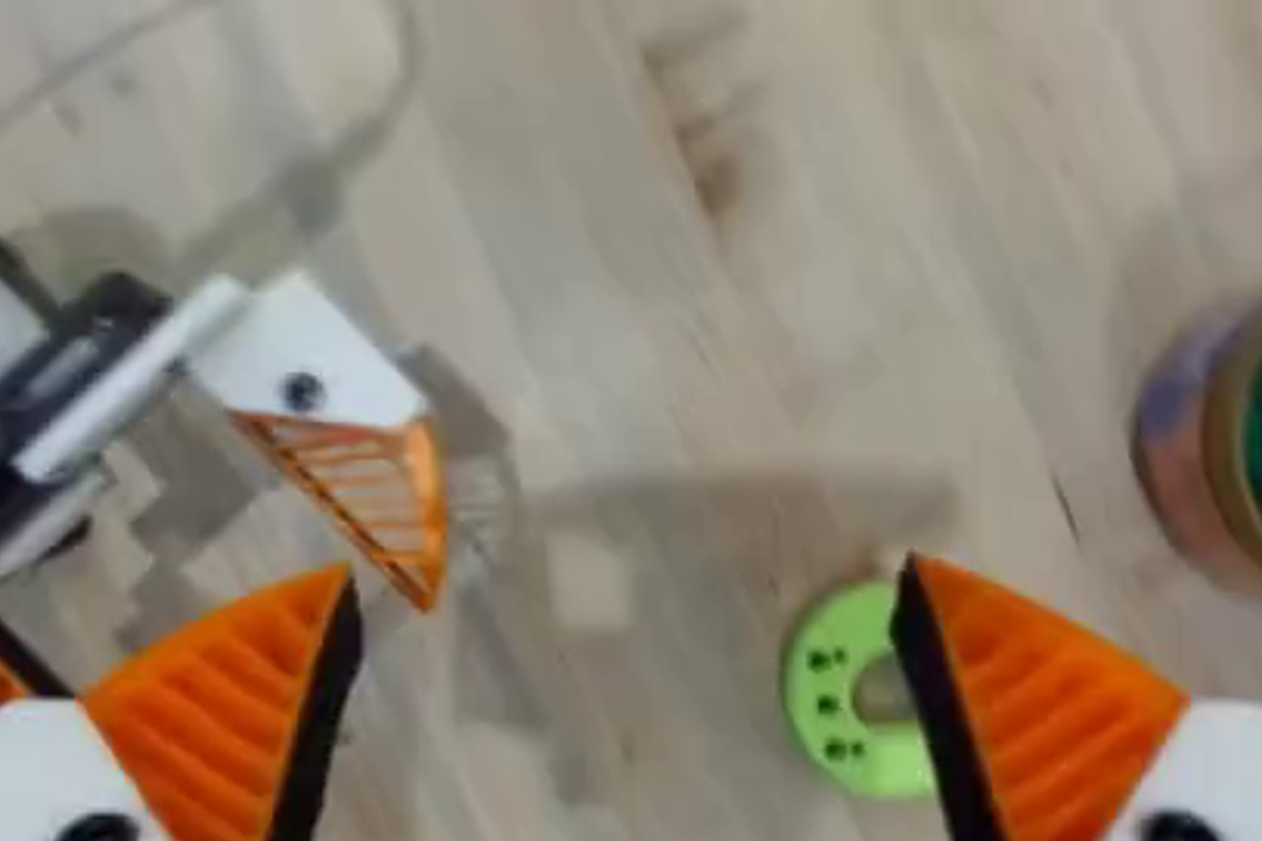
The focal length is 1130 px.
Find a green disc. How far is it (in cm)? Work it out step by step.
Position in the image: (866, 755)
Edges: (828, 597), (870, 794)
Span in the image = √((870 − 828)² + (794 − 597)²) = 201 px
Real span ≈ 8.3 cm
Distance from the camera = focal length × real span / span in the image = 1130 × 8.3 / 201 = 46.7 cm
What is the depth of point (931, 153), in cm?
46.8
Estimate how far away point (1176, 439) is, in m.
0.43
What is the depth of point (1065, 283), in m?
0.47
